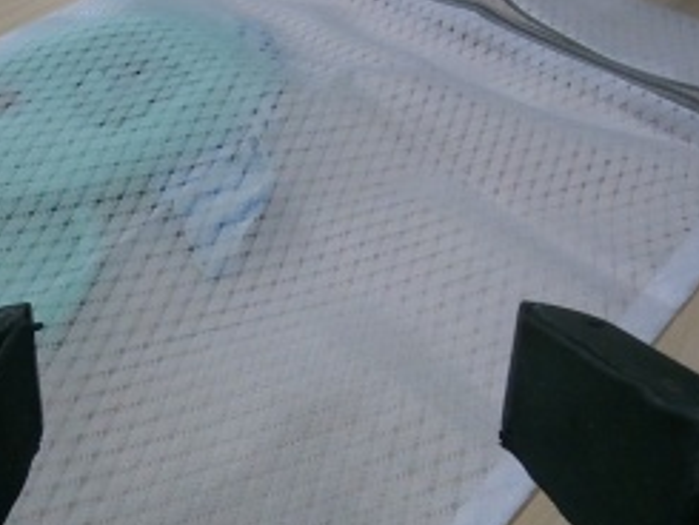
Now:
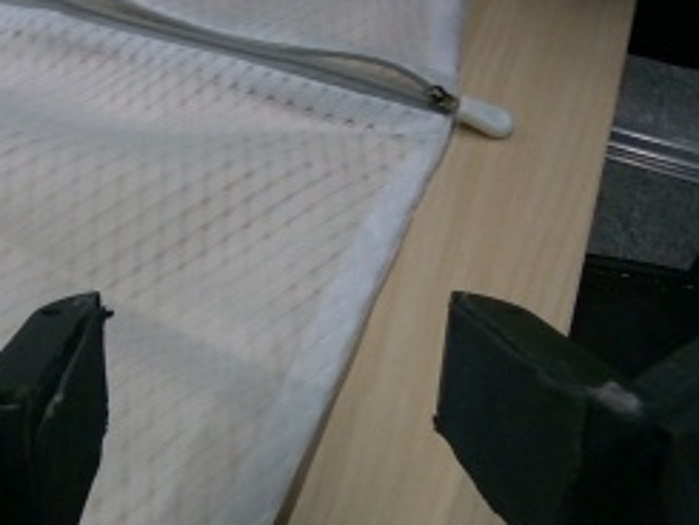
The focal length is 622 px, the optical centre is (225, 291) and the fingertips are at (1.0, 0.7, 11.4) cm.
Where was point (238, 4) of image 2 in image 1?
[621, 39]
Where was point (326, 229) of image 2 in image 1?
[679, 212]
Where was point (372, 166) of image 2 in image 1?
out of view
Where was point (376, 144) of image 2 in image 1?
out of view
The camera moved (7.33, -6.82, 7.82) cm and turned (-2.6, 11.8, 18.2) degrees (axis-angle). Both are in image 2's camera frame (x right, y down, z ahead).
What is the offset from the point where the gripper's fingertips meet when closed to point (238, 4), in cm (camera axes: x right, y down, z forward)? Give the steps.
Same point in image 1: (621, 39)
Lens distortion: small
With the camera's turn undone = (621, 39) rotated by (2.6, -11.8, -18.2) degrees = (376, -56)
Shift in x = 376 - 238 = 138 px
Pixels from centre = 376 - 225 = 151 px
Depth = (focal length * move right - pixels from centre * move ahead) / shift = (622 * 7.33 - 151 * 7.82) / 138 = (4559.26 - 1180.82) / 138 = 3378.44 / 138 = 24.5 cm
Right of the camera = (x - centre x) * depth / focal length = (238 - 225) * 24.5 / 622 = 0.5 cm
Down from the camera = (y - centre y) * depth / focal length = (4 - 291) * 24.5 / 622 = -11.3 cm
From the fingertips = (right, down, depth) - fingertips = (0.5, -11.3, 24.5) - (1.0, 0.7, 11.4) = (-0.5, -12.0, 13.1) cm
Between the fingers? no
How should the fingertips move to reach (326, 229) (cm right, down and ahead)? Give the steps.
Same point in image 1: (679, 212)
Lens distortion: small
With the camera's turn undone = (679, 212) rotated by (2.6, -11.8, -18.2) degrees = (467, 88)
Shift in x = 467 - 326 = 141 px
Pixels from centre = 467 - 225 = 242 px
Depth = (focal length * move right - pixels from centre * move ahead) / shift = (622 * 7.33 - 242 * 7.82) / 141 = (4559.26 - 1892.44) / 141 = 2666.82 / 141 = 18.9 cm
Right of the camera = (x - centre x) * depth / focal length = (326 - 225) * 18.9 / 622 = 3.1 cm
Down from the camera = (y - centre y) * depth / focal length = (229 - 291) * 18.9 / 622 = -1.9 cm
From the fingertips = (right, down, depth) - fingertips = (3.1, -1.9, 18.9) - (1.0, 0.7, 11.4) = (2.1, -2.6, 7.5) cm
Between the fingers? no
